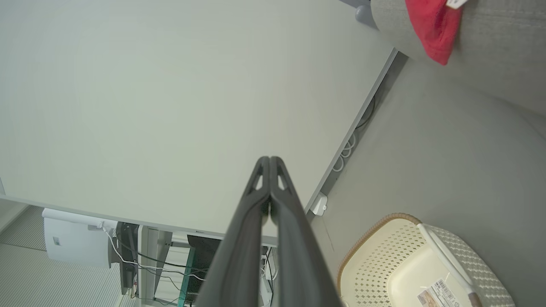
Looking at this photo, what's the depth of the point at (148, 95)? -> The camera is 0.610 m from the point at (148, 95).
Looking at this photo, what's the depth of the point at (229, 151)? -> The camera is 0.736 m from the point at (229, 151).
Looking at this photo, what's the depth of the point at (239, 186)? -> The camera is 0.820 m from the point at (239, 186).
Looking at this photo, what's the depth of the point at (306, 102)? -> The camera is 0.677 m from the point at (306, 102).
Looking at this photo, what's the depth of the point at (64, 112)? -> The camera is 0.604 m from the point at (64, 112).
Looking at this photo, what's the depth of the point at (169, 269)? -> The camera is 1.469 m from the point at (169, 269).
